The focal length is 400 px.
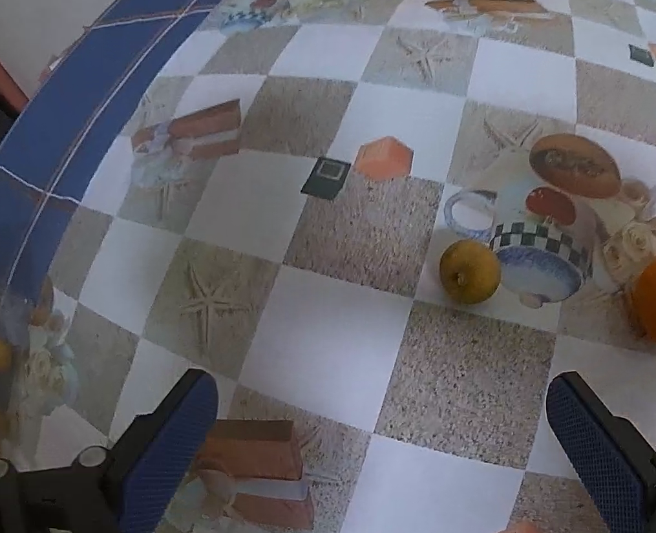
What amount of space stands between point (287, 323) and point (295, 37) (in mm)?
210

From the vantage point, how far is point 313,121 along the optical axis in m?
0.22

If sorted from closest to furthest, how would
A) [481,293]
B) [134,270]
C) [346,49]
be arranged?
1. [481,293]
2. [134,270]
3. [346,49]

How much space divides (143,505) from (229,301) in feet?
0.43

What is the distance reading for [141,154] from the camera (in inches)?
9.96

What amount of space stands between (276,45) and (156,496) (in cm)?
28.6

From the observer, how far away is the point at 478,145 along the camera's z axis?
0.19 m

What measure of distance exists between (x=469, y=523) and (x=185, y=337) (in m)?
0.16

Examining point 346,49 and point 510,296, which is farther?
point 346,49

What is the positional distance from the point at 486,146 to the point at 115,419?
25.0 cm

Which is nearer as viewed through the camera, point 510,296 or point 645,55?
point 510,296

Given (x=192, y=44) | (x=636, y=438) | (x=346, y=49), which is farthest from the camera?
(x=192, y=44)

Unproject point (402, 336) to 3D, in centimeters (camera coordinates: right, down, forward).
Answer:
(3.2, 3.0, 16.8)

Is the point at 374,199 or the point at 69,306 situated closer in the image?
the point at 374,199

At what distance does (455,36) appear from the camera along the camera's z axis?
8.89 inches

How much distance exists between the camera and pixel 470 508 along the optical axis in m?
0.13

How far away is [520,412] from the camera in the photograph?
0.14m

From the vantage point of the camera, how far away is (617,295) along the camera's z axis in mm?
148

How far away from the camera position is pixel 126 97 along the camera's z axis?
0.29 m

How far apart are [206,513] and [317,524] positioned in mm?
55

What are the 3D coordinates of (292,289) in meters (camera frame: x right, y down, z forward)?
(-0.017, 0.011, 0.189)

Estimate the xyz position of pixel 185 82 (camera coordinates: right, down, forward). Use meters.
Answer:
(-0.115, -0.141, 0.272)

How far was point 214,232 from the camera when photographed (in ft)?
0.69
